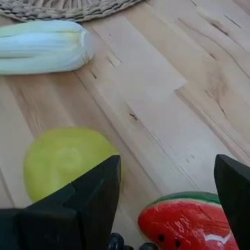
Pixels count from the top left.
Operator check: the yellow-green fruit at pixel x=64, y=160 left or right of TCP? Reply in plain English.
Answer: Horizontally, the yellow-green fruit at pixel x=64, y=160 is offset from the gripper to the left.
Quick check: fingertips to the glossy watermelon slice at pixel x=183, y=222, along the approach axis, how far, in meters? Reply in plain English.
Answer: The approach depth from the fingertips to the glossy watermelon slice at pixel x=183, y=222 is about 0.039m.
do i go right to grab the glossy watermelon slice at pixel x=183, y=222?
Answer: Yes
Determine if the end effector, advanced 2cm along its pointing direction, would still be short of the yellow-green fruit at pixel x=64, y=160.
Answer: Yes
